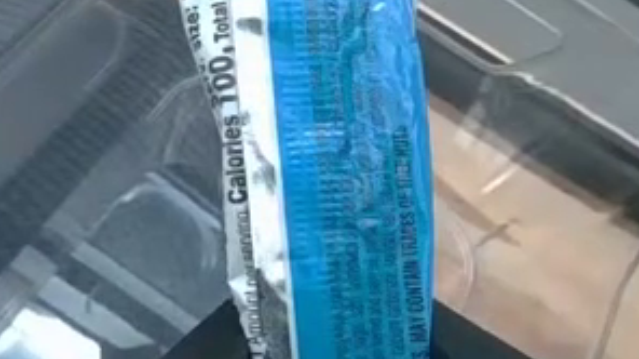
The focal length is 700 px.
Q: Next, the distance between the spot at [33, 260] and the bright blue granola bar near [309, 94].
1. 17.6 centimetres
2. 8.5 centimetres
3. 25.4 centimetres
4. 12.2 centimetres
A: 1.
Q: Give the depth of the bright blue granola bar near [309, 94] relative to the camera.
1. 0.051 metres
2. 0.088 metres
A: 2.
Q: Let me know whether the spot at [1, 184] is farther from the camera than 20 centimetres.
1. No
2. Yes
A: 2.
